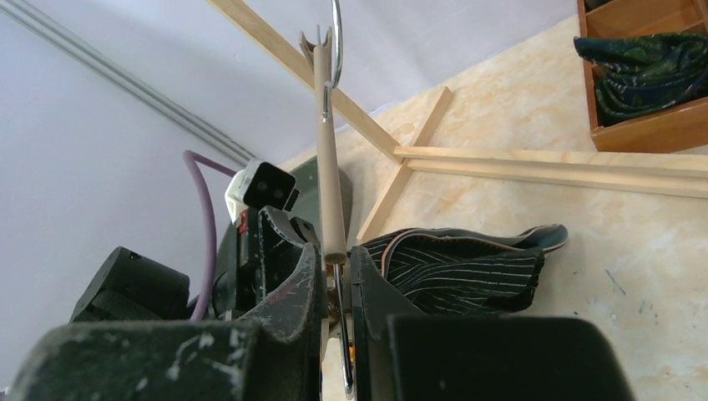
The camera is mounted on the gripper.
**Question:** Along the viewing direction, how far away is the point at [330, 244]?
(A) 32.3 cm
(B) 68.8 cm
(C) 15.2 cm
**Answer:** (C) 15.2 cm

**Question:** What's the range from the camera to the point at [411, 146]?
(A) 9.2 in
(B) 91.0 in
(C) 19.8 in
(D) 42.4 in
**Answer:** (C) 19.8 in

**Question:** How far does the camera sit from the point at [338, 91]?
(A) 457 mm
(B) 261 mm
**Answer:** (A) 457 mm

